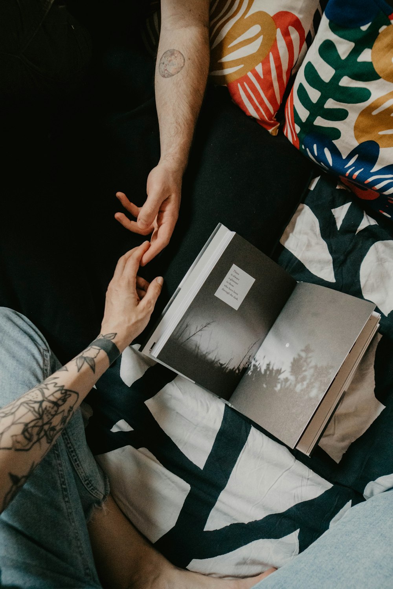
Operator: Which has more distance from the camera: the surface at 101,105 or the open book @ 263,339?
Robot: the surface at 101,105
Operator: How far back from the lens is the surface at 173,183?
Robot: 68.2 cm
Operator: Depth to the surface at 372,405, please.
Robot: 65.5 cm
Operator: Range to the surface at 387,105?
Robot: 59.6 cm
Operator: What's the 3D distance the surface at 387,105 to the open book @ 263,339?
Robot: 37.3 cm
